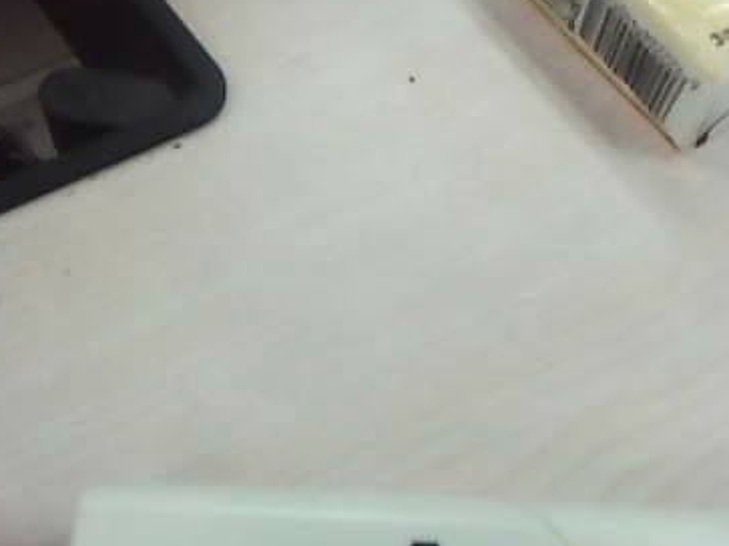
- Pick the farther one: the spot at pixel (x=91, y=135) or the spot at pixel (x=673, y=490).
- The spot at pixel (x=91, y=135), I'd say.
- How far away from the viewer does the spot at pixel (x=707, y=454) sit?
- 17.4 cm, roughly.
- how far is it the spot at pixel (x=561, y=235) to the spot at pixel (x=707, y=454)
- My estimate is 5.5 cm.
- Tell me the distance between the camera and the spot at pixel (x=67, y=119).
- It's roughly 20.1 cm from the lens.
